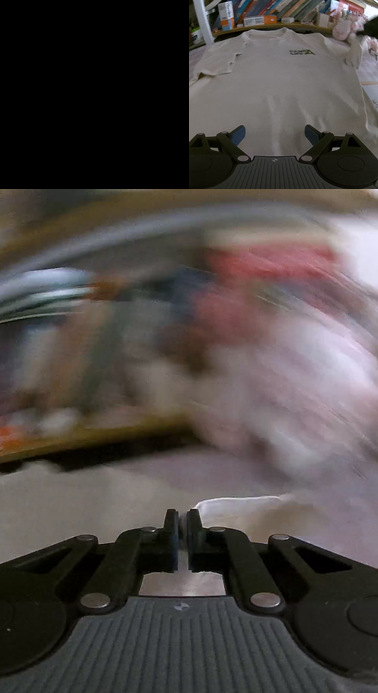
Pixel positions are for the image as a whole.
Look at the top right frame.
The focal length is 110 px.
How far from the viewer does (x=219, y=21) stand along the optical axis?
378 millimetres

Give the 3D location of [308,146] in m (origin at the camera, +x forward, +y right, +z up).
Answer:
(0.145, 0.038, -0.076)

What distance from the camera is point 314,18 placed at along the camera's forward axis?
452mm

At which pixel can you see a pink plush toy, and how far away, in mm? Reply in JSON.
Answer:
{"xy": [342, 32], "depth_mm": 403}

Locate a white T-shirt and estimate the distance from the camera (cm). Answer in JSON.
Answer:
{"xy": [275, 81], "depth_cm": 22.8}

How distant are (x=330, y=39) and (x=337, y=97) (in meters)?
0.362

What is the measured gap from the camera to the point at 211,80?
22.5 centimetres

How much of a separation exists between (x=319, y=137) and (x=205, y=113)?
200mm

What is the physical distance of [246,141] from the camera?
145 millimetres

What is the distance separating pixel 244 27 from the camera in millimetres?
395

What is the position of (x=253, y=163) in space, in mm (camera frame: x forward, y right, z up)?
(52, -17, -40)

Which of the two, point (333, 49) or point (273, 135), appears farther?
point (333, 49)

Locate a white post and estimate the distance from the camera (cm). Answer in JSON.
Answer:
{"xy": [202, 22], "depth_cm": 29.4}

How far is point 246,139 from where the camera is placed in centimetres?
14.8

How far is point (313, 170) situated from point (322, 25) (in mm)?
580

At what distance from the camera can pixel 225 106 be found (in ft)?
0.600

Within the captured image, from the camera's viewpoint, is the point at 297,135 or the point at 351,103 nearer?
the point at 297,135

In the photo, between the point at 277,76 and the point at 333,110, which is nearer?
the point at 333,110

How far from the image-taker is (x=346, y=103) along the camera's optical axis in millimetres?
197

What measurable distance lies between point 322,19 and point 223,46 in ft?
1.534
